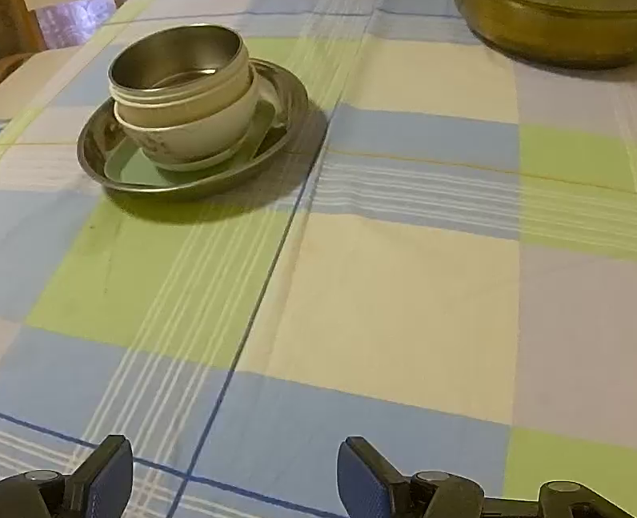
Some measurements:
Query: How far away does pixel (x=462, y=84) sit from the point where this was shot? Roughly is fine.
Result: 22 in
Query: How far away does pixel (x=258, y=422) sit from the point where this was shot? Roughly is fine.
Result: 14 in
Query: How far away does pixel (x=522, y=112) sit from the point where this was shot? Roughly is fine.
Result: 21 in
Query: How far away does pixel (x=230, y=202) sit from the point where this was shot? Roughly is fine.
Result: 19 in
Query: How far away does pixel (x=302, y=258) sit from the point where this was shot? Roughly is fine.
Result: 17 in
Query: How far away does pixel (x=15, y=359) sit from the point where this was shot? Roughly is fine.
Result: 16 in
